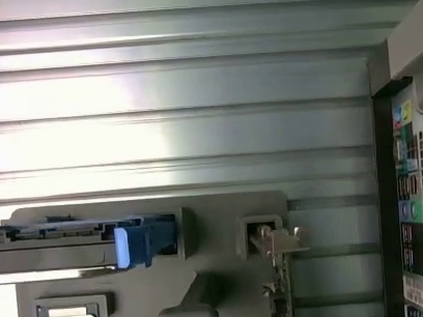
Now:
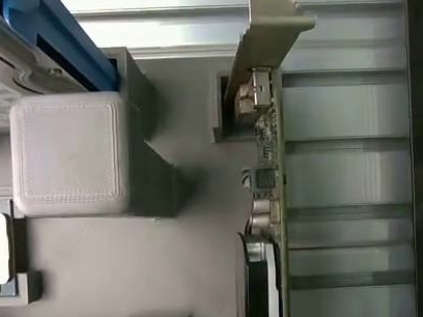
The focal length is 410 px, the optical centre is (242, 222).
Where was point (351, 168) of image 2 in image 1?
[340, 267]
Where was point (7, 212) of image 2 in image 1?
[95, 313]
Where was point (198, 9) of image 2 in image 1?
[224, 156]
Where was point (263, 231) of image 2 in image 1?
out of view
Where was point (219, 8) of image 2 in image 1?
[239, 155]
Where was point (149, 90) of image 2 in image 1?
[192, 219]
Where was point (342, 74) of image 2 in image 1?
[331, 199]
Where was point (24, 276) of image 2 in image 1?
out of view
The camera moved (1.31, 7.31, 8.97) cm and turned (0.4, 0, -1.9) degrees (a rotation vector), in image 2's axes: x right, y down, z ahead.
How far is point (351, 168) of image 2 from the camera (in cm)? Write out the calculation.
Match in image 1: (340, 267)
Lens distortion: small
Corrected for the turn = (340, 267) rotated by (-0.4, 0, 1.9) degrees = (338, 273)
Disparity in y = 273 - 168 = 105 px
Pixels from centre = 273 - 222 = 51 px
Depth = (focal length × move down - pixels from centre × move ahead) / disparity = (410 × 7.31 - 51 × 8.97) / 105 = (2997.1 - 457.47) / 105 = 2539.63 / 105 = 24.2 cm
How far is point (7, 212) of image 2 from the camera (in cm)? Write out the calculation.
Match in image 1: (95, 313)
Lens distortion: small
Corrected for the turn = (95, 313) rotated by (-0.4, 0, 1.9) degrees = (92, 311)
Disparity in y = 311 - 212 = 99 px
Pixels from centre = 311 - 222 = 89 px
Depth = (focal length × move down - pixels from centre × move ahead) / disparity = (410 × 7.31 - 89 × 8.97) / 99 = (2997.1 - 798.33) / 99 = 2198.77 / 99 = 22.2 cm
